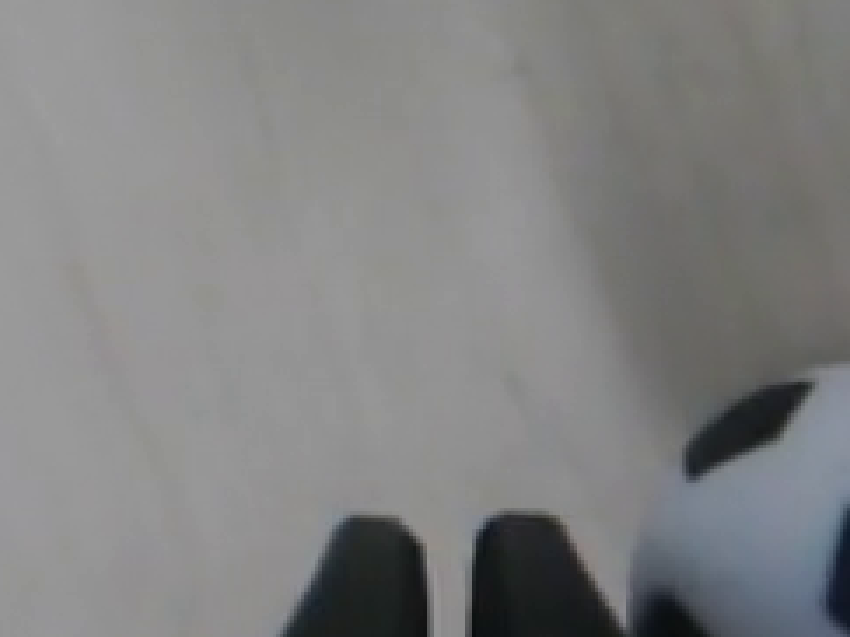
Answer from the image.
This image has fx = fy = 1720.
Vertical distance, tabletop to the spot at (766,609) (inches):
1.2
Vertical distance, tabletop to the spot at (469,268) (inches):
0.0
